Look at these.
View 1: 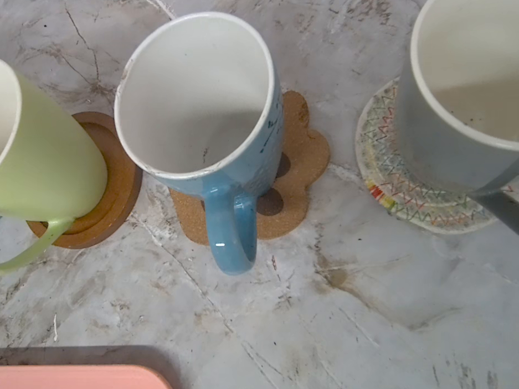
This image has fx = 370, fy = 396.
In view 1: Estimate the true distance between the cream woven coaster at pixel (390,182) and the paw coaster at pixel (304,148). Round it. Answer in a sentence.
A string stretched from the cream woven coaster at pixel (390,182) to the paw coaster at pixel (304,148) would measure 6 centimeters.
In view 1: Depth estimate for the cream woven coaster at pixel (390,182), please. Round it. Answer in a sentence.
The distance between the lens and the cream woven coaster at pixel (390,182) is 25 centimeters.
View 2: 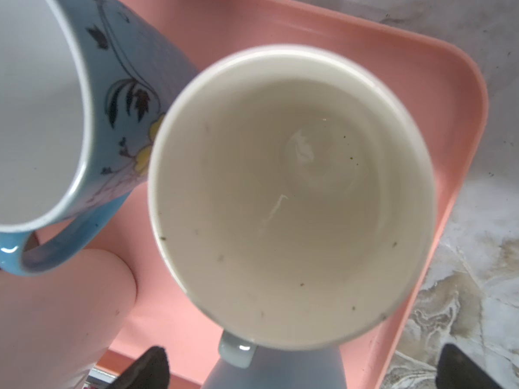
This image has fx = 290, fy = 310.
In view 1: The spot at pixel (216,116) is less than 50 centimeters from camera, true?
yes
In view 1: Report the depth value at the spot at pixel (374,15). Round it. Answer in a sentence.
The distance between the lens and the spot at pixel (374,15) is 29 centimeters.
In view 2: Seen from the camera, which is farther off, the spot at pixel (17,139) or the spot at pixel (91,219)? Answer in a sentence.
Comparing how far the spot at pixel (17,139) and the spot at pixel (91,219) are from the camera, the farther is the spot at pixel (91,219).
